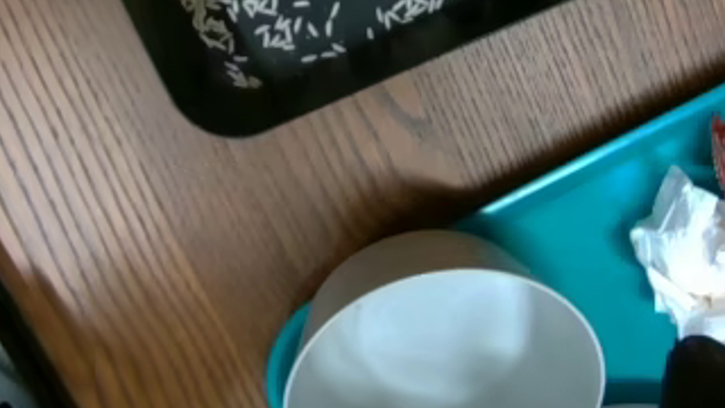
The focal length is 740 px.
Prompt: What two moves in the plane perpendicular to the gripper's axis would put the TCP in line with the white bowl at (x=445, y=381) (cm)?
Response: right: 5.8; down: 18.1

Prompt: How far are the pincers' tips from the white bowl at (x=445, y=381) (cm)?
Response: 25.4

